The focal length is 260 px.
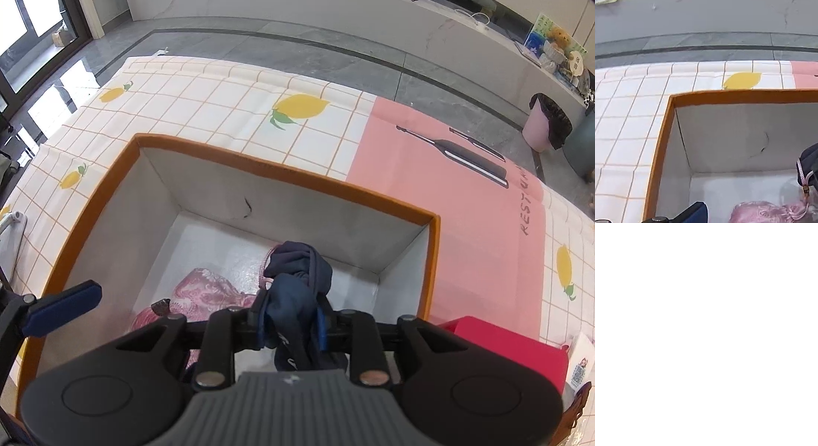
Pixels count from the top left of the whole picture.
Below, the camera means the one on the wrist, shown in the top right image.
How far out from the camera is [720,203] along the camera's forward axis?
25.6 cm

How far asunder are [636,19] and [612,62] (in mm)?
330

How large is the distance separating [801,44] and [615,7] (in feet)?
3.964

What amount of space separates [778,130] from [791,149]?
3.1 cm

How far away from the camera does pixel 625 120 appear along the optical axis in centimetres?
37.8

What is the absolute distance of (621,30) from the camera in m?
1.669

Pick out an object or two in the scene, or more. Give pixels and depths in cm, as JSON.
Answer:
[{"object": "orange-rimmed white box", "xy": [778, 96], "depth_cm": 22.4}, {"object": "lemon-checked tablecloth", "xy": [609, 134], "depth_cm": 35.9}]

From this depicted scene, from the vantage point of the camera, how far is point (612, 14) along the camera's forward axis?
1.603 m

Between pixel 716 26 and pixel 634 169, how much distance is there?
4.641 ft

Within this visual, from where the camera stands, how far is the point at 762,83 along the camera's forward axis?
1.379ft

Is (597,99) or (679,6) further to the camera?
(679,6)

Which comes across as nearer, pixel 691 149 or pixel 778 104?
pixel 778 104

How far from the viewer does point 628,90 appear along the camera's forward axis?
0.439 metres

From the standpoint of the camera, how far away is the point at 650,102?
404 millimetres

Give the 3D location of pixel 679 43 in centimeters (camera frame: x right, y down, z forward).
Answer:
(-17.3, -40.5, 154.6)

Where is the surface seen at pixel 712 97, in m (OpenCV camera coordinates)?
(0.005, -0.012, 0.230)

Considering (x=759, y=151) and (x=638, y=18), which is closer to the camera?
(x=759, y=151)

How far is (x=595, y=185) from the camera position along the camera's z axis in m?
0.293
